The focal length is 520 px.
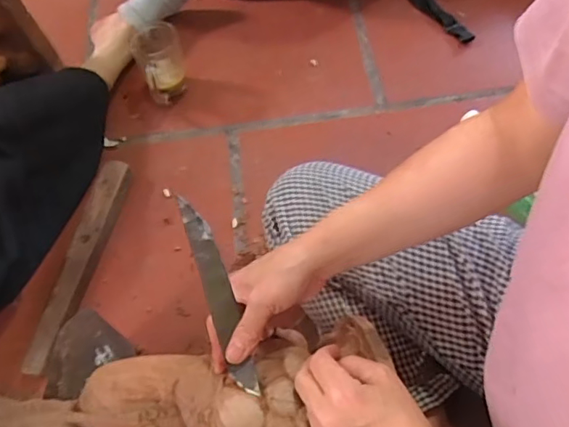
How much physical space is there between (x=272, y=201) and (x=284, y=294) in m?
0.21

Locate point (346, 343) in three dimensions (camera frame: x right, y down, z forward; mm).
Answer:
(60, 126, 505)

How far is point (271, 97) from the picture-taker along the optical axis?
917 millimetres

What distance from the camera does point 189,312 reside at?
715 millimetres

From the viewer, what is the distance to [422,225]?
1.502 ft

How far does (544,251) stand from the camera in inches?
12.36

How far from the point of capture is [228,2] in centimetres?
102.4

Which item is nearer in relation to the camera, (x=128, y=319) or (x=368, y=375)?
(x=368, y=375)

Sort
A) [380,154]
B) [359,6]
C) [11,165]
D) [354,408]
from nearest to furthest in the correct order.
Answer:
[354,408], [11,165], [380,154], [359,6]

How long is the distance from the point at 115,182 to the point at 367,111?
43.0 cm

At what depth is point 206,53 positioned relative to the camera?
3.181 ft

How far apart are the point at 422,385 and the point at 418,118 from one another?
1.534 feet

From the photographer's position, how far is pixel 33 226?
72.3 cm

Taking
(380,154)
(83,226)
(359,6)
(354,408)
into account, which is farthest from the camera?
(359,6)

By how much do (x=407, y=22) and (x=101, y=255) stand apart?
27.41 inches

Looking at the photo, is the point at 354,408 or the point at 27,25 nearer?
the point at 354,408

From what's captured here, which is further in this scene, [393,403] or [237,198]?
[237,198]

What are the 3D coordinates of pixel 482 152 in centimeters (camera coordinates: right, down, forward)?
(16.5, -5.1, 43.1)

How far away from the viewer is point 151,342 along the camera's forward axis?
2.298ft

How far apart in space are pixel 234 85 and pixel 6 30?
370 mm

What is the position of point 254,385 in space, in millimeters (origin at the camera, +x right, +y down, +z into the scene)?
(-26, 148, 448)

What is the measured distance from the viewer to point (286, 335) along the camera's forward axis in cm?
51.1

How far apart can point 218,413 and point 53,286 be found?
394 millimetres
